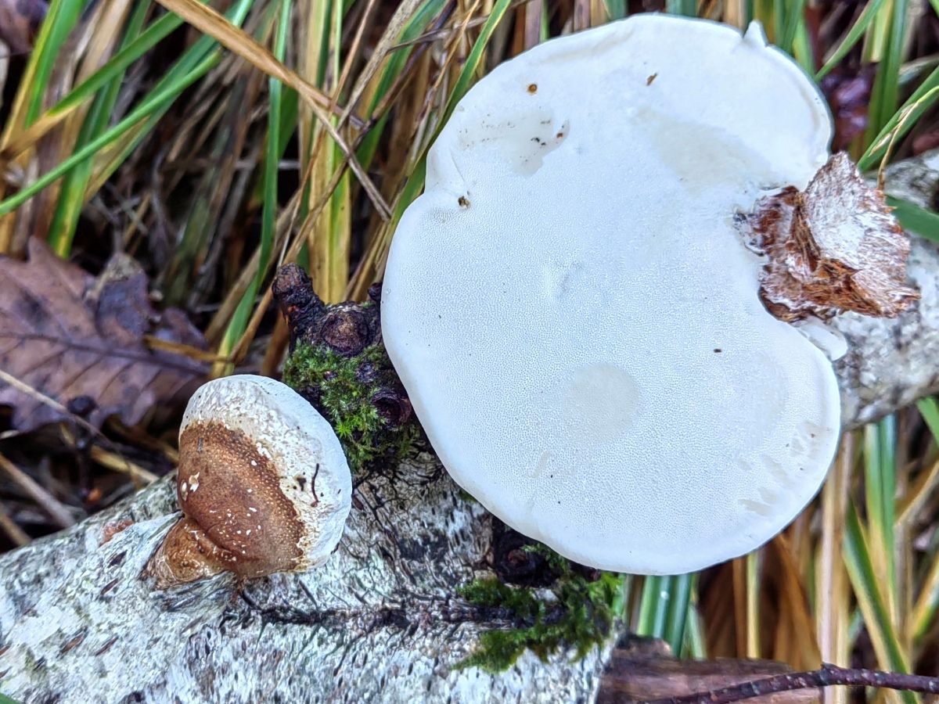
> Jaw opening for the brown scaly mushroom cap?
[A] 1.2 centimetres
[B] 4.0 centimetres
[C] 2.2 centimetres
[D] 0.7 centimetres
B
